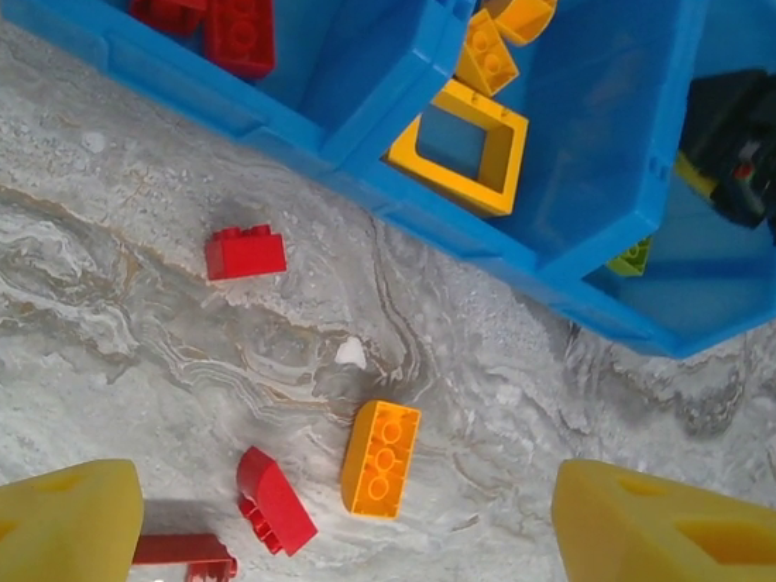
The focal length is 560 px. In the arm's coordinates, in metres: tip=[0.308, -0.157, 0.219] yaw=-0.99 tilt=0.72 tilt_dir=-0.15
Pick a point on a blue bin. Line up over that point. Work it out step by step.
Blue bin: pixel (370, 16)
Where the gripper would land: (137, 380)
Offset right in the picture ≈ 0.095 m
Offset up in the picture ≈ 0.179 m
Picture right, in the arm's axes = (cos(yaw), sin(yaw)) = (cos(-0.99), sin(-0.99)) = (0.549, -0.836)
Picture up, in the arm's axes = (-sin(yaw), cos(yaw)) = (0.836, 0.549)
Move = offset right × picture right + offset up × picture up = 0.095 × (0.549, -0.836) + 0.179 × (0.836, 0.549) = (0.202, 0.019) m
New position = tip + move = (0.308, -0.157) + (0.202, 0.019) = (0.510, -0.138) m
Length of the move = √(0.202² + 0.019²) = 0.203 m
Lined up already (within 0.02 m)? 0.203 ≥ 0.02, so no
